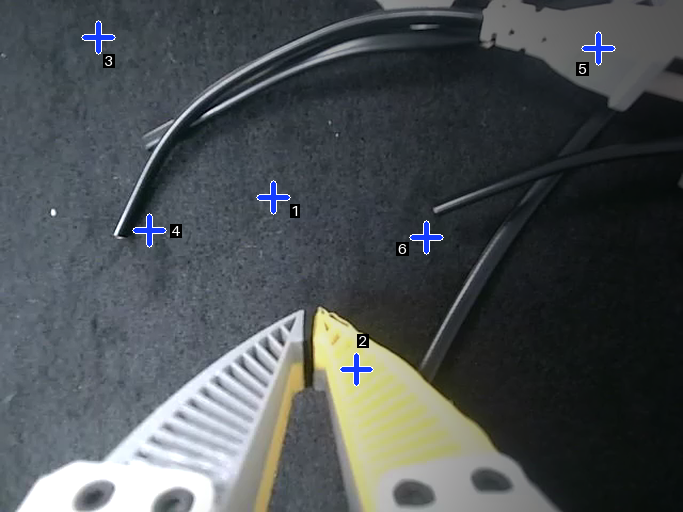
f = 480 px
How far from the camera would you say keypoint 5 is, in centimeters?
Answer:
The depth at keypoint 5 is 10 cm.
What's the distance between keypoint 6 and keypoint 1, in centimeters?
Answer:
The distance separating keypoint 6 and keypoint 1 is roughly 5 cm.
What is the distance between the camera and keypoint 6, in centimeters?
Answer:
The image puts keypoint 6 at a depth of 13 cm.
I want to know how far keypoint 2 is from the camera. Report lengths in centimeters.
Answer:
The estimated depth of keypoint 2 from the camera is 11 cm.
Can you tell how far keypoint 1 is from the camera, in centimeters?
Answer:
The distance between the lens and keypoint 1 is 14 cm.
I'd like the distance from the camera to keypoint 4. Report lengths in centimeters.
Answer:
The z-distance from the camera to keypoint 4 is 15 cm.
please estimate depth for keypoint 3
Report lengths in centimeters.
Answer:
The estimated depth of keypoint 3 from the camera is 16 cm.
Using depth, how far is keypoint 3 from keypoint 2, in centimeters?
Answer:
Taking depth into account, keypoint 3 and keypoint 2 are 13 cm apart.
